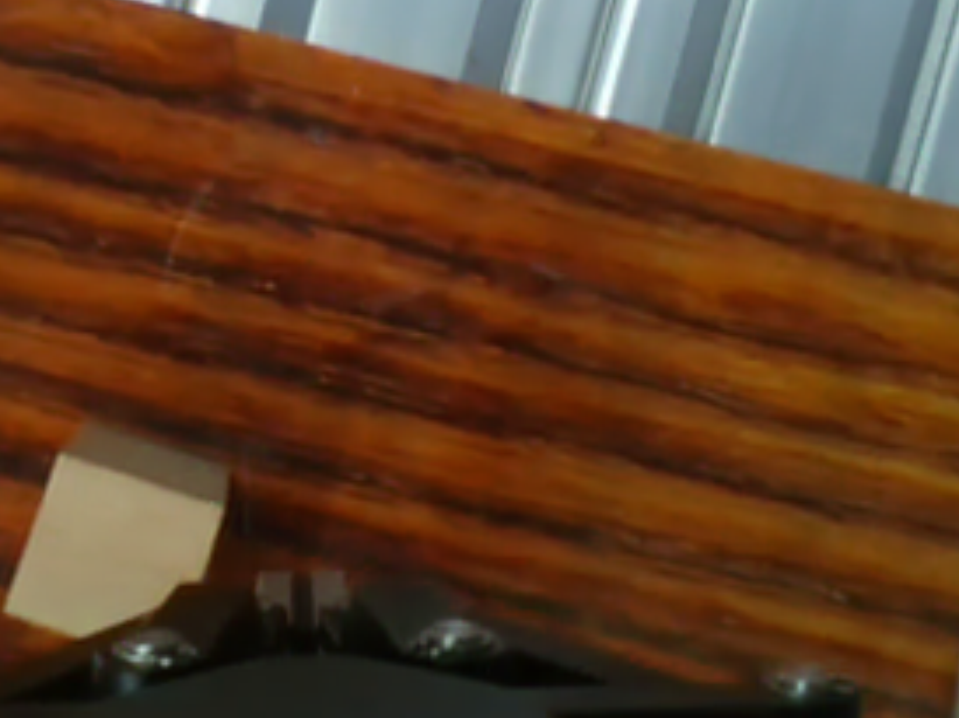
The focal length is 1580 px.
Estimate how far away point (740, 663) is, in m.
0.307
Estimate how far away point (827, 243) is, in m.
0.305
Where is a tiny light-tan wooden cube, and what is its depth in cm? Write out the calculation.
Position in the image: (124, 534)
Edge pixels: (38, 514), (204, 570)
Apparent span = sqrt((204 - 38)**2 + (570 - 514)**2) = 175 px
Real span ~ 3.0 cm
Distance from the camera = focal length * real span / apparent span = 1580 * 3.0 / 175 = 27.1 cm
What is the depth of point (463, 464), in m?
0.305
